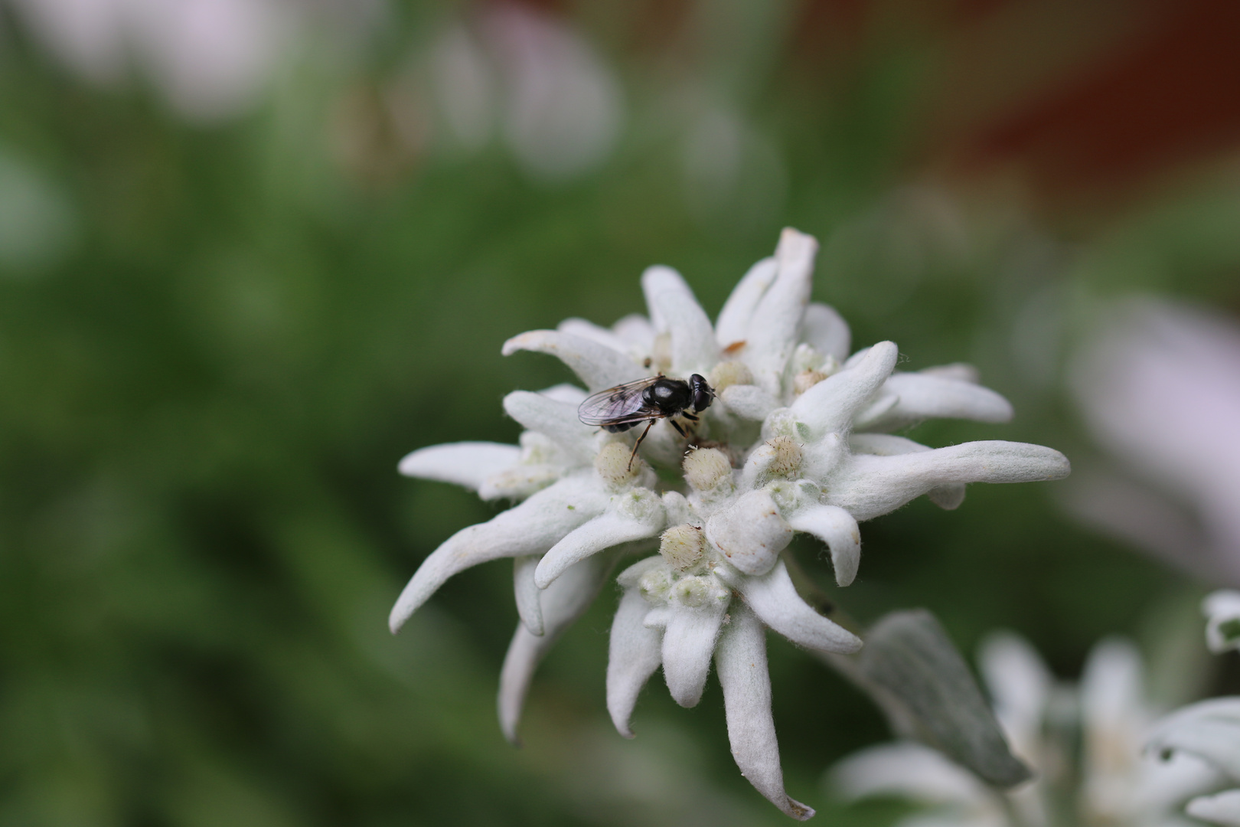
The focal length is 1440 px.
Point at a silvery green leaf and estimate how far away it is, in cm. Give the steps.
Pixel: (936, 694)
Endpoints: (877, 624), (1012, 785)
Apparent size = √((1012 − 877)² + (785 − 624)²) = 210 px
Physical size ≈ 1.4 cm
Distance from the camera = focal length × physical size / apparent size = 1440 × 1.4 / 210 = 9.6 cm
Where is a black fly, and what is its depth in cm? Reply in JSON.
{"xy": [646, 404], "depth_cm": 9.5}
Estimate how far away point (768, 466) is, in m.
0.092
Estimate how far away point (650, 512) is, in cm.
9.3
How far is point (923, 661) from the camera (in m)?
0.099
